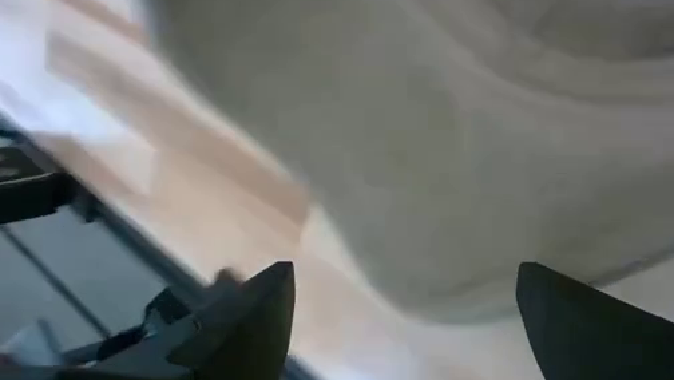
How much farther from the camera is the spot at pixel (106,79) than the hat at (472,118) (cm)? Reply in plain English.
Roughly 10.8 centimetres farther from the camera.
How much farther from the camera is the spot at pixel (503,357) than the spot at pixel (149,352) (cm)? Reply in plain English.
Roughly 8.9 centimetres farther from the camera.
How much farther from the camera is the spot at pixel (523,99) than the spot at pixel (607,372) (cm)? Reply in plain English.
Roughly 6.6 centimetres farther from the camera.
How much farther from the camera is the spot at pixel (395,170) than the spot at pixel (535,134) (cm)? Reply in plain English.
Roughly 2.9 centimetres farther from the camera.
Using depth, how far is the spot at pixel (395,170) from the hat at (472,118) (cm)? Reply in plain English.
Roughly 3.5 centimetres in a straight line.
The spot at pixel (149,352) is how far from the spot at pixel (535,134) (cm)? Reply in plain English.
It's about 12.2 centimetres.
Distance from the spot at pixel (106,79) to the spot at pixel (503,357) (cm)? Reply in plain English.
Roughly 24.7 centimetres.
